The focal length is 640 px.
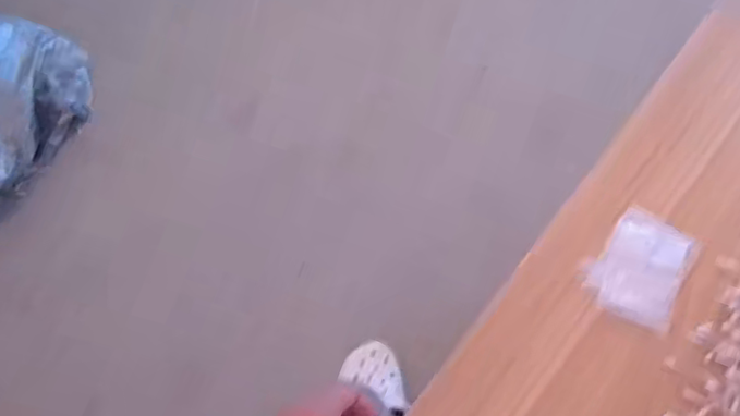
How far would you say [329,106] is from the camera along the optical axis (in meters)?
1.391

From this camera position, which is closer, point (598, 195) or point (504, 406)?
point (504, 406)

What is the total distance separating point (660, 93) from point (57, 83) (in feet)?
3.631

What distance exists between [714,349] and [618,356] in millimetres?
83

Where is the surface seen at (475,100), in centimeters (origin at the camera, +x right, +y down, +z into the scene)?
(25.4, -25.6, 156.8)

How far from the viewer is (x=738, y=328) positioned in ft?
1.867

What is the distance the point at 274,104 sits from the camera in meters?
1.361

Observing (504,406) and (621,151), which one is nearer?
(504,406)

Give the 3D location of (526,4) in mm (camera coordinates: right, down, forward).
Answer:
(426, -549, 1782)

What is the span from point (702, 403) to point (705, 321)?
0.076 meters

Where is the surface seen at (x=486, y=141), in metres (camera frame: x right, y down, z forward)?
(0.278, -0.158, 1.552)

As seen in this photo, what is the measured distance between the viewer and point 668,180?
26.16 inches

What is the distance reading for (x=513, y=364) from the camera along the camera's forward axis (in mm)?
567

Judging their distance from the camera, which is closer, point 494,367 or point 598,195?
point 494,367

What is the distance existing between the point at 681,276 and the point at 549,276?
12.2 centimetres

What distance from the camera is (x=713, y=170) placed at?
67.4cm

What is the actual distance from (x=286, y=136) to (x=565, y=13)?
3.172ft

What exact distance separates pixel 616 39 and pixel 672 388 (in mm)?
1542

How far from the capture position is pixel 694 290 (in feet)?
1.948

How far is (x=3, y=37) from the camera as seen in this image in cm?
127.1

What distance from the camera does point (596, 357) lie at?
57.0 centimetres
